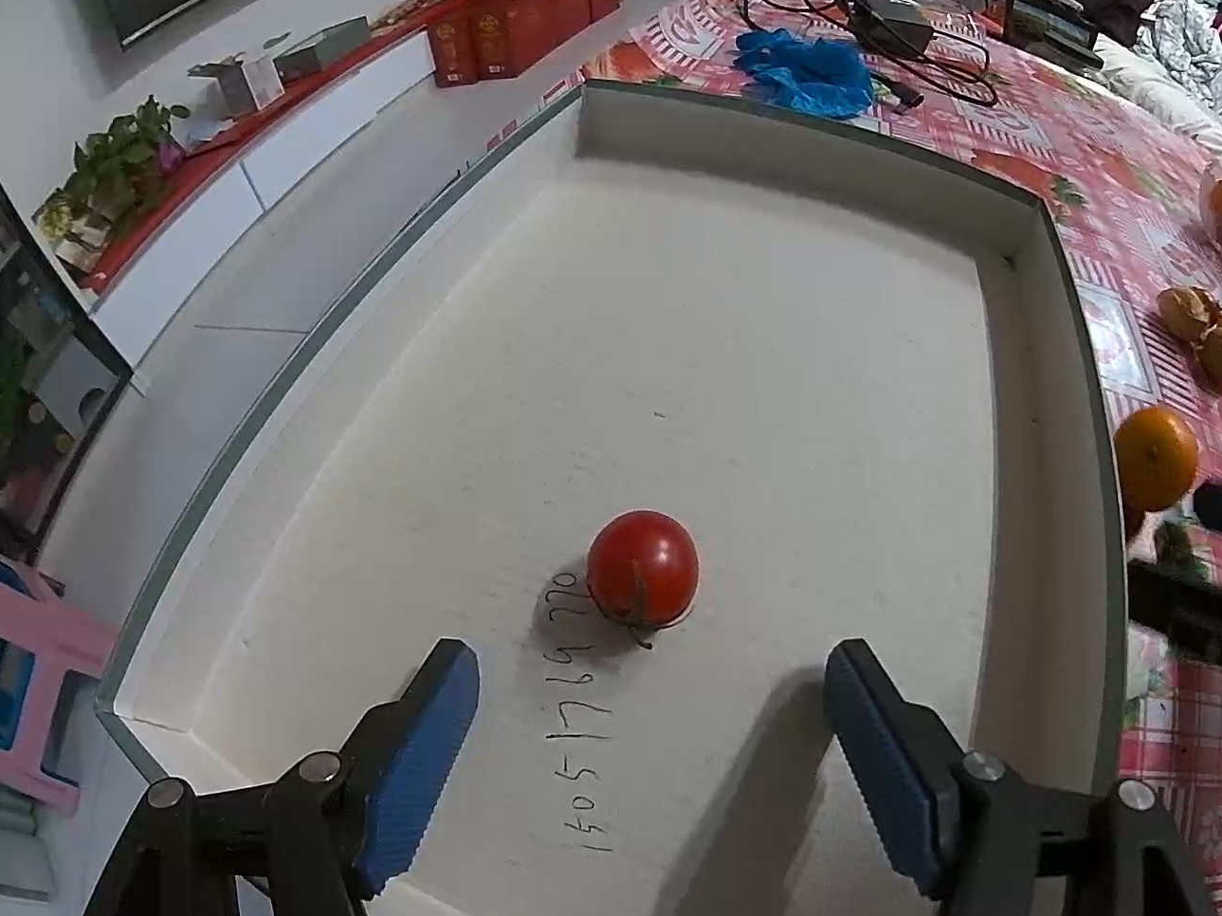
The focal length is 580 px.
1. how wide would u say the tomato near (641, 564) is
0.022 metres
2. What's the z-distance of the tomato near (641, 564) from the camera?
0.111 metres
